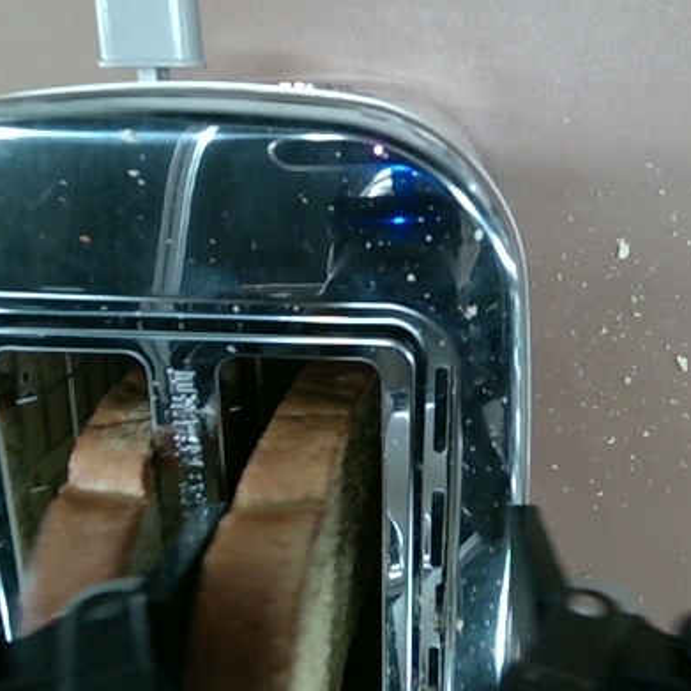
Q: tool tip to the toaster located at (193, 232), in tool frame
Use inches. Use a full sentence.
A: To touch the toaster located at (193, 232), the robot must shift its gripper 1.3 inches left, 2.9 inches up and 0.8 inches back.
